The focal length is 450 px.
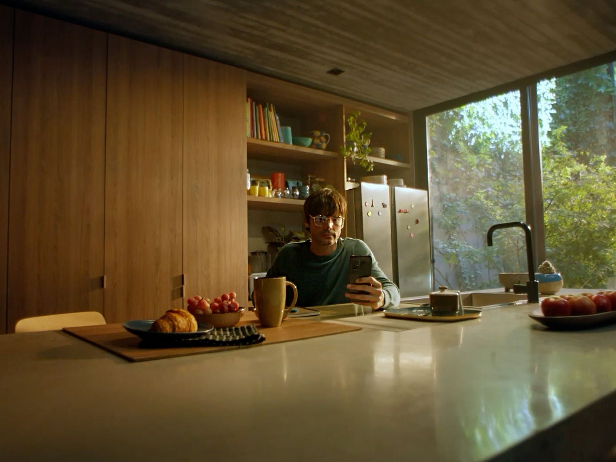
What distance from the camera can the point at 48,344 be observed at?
36.3 inches

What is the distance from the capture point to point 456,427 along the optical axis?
46cm

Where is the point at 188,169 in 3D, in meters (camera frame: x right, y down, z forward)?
(-0.81, -0.41, 2.98)

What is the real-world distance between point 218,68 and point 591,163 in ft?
9.57

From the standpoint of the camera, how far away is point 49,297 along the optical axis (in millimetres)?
2367

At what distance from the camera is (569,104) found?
375 cm

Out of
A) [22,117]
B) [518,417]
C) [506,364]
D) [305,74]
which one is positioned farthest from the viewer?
[305,74]

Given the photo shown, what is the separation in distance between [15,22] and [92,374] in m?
2.47

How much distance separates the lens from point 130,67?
274 cm

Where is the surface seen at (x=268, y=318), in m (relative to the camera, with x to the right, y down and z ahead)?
(-0.10, 0.22, 1.15)

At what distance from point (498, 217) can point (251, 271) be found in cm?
225

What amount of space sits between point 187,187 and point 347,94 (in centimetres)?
185

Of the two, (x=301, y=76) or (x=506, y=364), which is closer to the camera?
(x=506, y=364)

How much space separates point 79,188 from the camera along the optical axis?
2506 mm

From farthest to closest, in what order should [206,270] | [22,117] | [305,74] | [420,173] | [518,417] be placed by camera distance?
[420,173] → [305,74] → [206,270] → [22,117] → [518,417]

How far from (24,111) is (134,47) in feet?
2.62

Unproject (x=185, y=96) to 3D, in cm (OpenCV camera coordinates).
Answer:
(-83, -91, 299)

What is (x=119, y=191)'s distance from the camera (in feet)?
8.70

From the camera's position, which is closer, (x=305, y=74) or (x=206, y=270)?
(x=206, y=270)

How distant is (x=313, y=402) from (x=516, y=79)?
4074 millimetres

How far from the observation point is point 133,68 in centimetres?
276

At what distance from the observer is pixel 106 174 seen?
8.57ft
